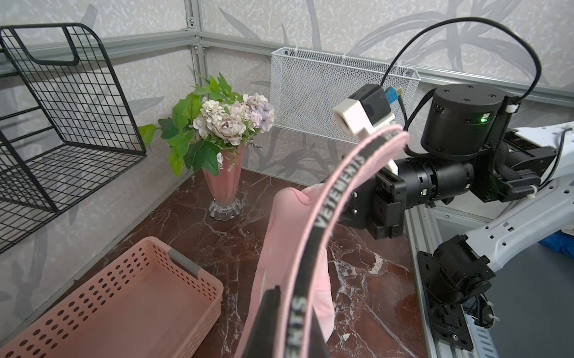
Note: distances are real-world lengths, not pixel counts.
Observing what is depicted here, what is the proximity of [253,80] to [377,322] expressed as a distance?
2.259ft

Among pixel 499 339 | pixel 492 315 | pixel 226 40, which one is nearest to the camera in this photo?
pixel 499 339

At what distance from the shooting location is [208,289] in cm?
42.3

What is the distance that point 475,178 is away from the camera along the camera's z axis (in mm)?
266

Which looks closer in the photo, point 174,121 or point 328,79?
point 174,121

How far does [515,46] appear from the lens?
1.615ft

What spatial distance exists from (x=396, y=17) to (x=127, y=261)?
777 mm

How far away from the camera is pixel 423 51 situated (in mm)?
544

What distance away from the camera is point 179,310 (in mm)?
434

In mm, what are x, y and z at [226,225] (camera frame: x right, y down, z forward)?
(-167, 118, 610)

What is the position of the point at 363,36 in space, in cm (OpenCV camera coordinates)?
(19.5, -34.4, 56.4)

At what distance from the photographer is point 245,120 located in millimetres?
453

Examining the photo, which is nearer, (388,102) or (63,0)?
(388,102)

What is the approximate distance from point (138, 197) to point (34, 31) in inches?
14.91

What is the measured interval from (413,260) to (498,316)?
18.0cm

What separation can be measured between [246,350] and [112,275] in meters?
0.489

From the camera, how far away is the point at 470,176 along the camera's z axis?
0.850 feet

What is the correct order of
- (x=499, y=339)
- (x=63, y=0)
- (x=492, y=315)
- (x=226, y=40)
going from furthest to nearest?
(x=226, y=40)
(x=492, y=315)
(x=499, y=339)
(x=63, y=0)

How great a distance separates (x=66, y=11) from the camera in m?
0.383

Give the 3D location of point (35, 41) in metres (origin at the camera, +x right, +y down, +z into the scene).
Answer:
(-0.405, -0.208, 0.352)

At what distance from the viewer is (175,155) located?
38.4cm

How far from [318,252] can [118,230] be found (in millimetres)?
687

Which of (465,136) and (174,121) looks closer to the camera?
(465,136)
